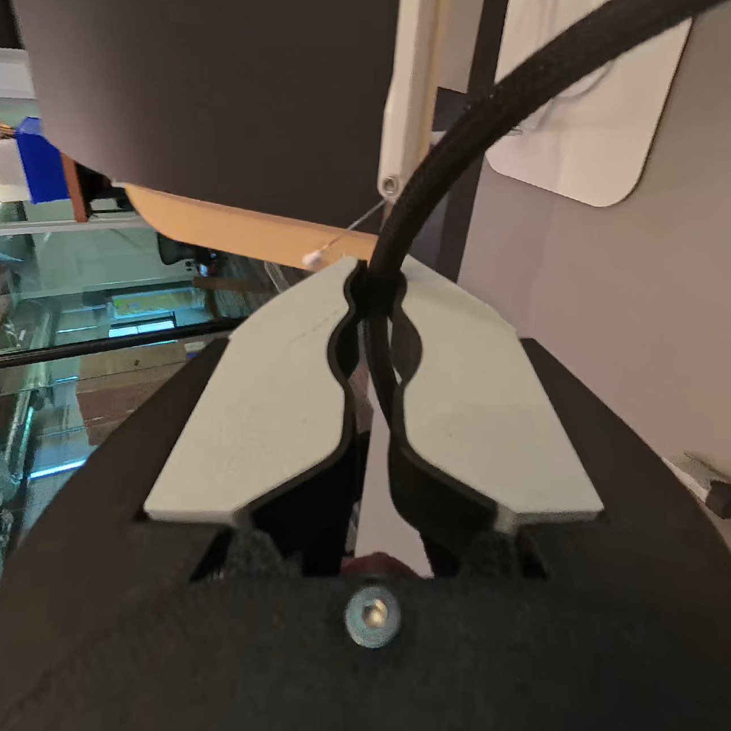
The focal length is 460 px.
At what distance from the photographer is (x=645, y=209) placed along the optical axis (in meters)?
0.299

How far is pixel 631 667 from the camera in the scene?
0.163 feet

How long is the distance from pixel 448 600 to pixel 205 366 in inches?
2.30

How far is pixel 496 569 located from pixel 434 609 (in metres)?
0.010

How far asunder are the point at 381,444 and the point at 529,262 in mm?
506

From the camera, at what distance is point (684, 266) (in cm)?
28.7

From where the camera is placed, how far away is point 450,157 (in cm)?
7.9

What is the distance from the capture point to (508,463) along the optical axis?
72mm

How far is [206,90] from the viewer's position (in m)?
0.277

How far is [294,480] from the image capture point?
0.070m

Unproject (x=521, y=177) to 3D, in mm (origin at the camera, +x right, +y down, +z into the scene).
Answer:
(141, -171, 387)

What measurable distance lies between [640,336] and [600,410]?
297 millimetres

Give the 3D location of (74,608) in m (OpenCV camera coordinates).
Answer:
(-0.033, 0.027, 0.059)

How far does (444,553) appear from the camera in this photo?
643mm

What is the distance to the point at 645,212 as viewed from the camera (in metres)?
0.299

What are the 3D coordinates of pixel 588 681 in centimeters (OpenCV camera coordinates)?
(2.2, 3.0, 4.9)
